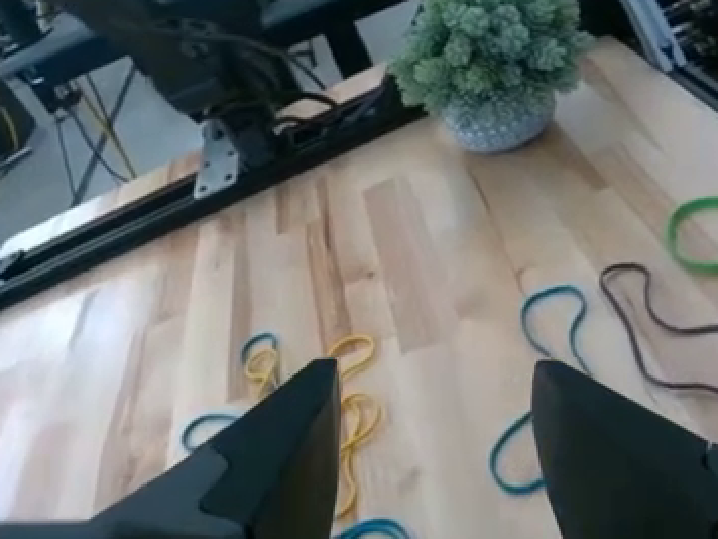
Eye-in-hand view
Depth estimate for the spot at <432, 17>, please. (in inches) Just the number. 19.3
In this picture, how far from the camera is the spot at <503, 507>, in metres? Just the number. 0.319
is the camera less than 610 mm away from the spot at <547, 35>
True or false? True.
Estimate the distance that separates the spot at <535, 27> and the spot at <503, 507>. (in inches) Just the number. 12.9
